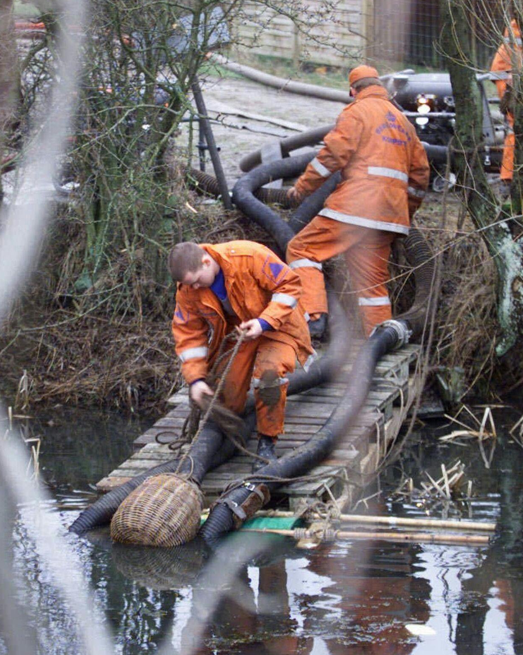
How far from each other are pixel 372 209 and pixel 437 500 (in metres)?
3.41

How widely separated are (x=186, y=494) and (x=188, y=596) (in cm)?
109

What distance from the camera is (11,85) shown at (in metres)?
16.5

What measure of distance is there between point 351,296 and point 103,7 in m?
2.84

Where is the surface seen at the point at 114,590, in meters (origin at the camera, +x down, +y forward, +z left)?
(1.20, 10.29, 0.67)

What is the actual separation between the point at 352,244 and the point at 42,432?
8.38ft

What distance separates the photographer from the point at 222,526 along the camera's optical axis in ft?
37.1

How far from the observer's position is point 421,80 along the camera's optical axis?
20652mm

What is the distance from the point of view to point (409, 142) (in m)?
16.0

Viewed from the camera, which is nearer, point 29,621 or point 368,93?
point 29,621

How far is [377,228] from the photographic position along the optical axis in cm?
1579

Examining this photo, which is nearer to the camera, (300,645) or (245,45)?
(300,645)

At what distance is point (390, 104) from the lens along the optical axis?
1609cm

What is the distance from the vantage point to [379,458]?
555 inches

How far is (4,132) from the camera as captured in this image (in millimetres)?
16307

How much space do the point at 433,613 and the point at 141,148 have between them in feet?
26.3

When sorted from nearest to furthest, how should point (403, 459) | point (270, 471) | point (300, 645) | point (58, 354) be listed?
point (300, 645), point (270, 471), point (403, 459), point (58, 354)

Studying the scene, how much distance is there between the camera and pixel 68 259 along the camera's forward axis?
17675mm

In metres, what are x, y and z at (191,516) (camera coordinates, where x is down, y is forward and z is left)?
(0.94, 11.14, 0.35)

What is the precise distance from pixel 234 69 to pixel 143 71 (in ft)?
49.7

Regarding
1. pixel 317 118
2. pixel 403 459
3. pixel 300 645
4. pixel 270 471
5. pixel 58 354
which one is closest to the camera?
pixel 300 645

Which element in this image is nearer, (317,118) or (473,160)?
(473,160)

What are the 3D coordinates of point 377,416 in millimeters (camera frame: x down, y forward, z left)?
(550, 13985, -721)
